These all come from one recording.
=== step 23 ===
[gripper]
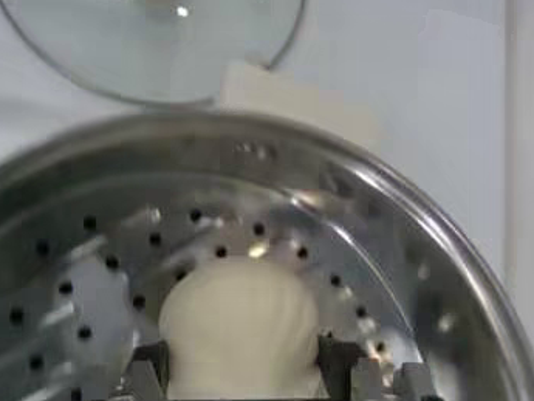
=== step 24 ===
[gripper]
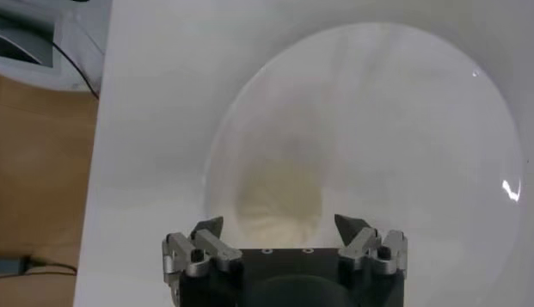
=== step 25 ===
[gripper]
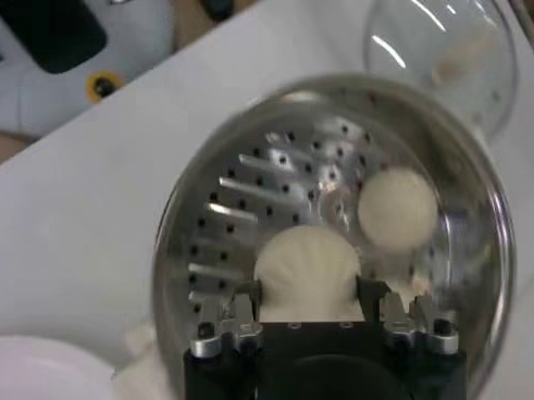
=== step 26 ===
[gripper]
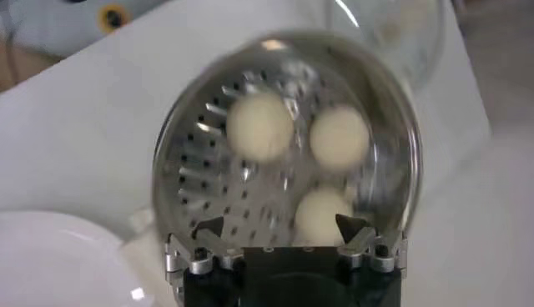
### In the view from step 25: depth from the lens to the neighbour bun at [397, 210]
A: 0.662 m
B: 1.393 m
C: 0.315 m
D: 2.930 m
C

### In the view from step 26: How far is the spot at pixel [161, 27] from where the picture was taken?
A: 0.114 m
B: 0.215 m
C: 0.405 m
C

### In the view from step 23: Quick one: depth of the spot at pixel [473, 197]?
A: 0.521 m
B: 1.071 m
A

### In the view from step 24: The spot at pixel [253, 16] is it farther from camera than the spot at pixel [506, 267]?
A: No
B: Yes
A

